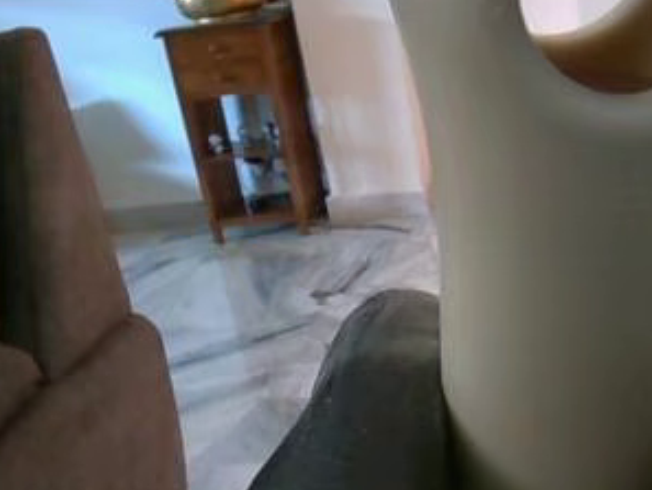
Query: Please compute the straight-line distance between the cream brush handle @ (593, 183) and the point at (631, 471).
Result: 0.9 in
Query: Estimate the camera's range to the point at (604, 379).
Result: 2.4 in
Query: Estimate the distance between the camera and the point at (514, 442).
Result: 2.6 in
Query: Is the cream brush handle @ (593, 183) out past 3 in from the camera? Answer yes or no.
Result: no
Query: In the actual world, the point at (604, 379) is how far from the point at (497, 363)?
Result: 0.3 in
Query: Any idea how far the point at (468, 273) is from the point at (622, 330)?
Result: 0.5 in
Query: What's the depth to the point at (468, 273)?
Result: 2.5 in
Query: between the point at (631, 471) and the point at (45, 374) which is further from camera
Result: the point at (45, 374)
